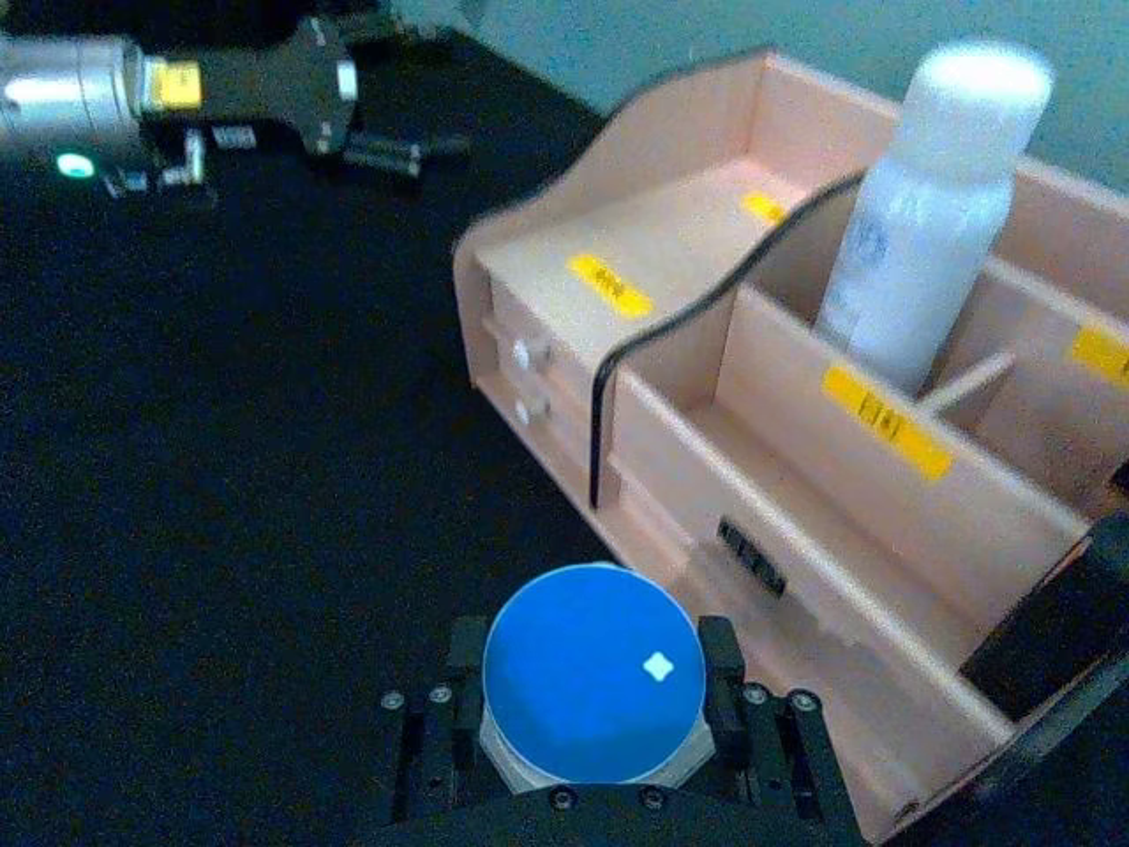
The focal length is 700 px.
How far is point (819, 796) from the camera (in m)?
0.116
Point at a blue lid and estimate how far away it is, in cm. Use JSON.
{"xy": [593, 666], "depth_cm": 15.1}
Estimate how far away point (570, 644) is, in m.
0.153
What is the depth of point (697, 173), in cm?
37.3
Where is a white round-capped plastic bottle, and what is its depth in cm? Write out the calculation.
Position in the image: (935, 198)
Endpoints: (869, 174), (995, 234)
Size in the image = sqrt((995 - 869)**2 + (234 - 174)**2) = 140 px
True size ~ 4.1 cm
Distance from the camera = focal length * true size / size in the image = 700 * 4.1 / 140 = 20.5 cm
